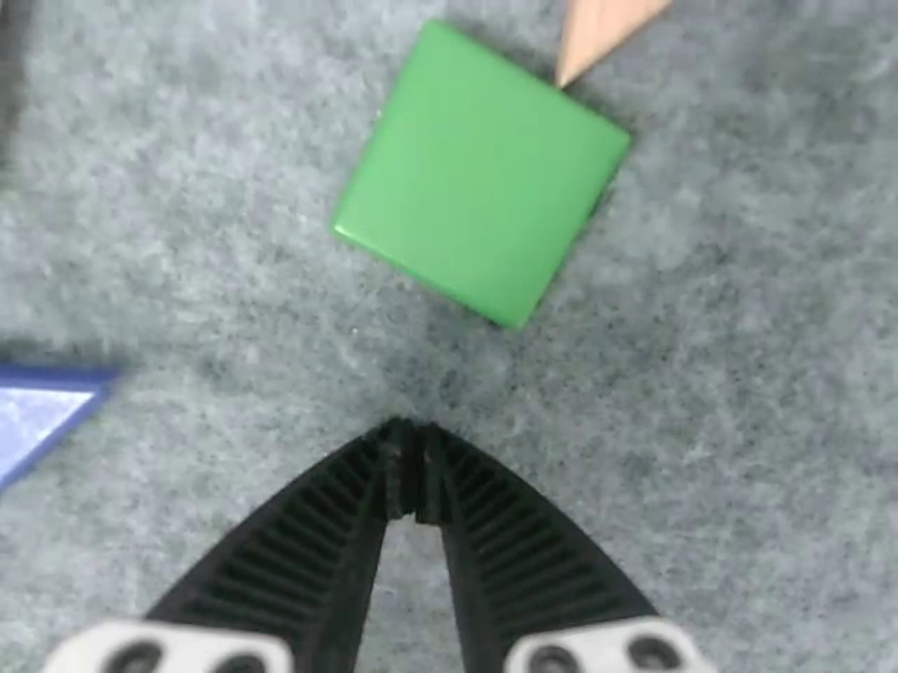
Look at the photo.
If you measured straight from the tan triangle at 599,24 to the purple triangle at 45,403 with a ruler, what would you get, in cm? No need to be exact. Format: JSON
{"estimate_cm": 10}

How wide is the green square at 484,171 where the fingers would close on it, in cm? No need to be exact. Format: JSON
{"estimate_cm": 3}

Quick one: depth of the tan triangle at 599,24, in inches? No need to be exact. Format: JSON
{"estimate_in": 4}

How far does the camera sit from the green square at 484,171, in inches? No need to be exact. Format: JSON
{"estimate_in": 4}

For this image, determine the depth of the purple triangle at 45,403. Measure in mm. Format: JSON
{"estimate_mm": 101}

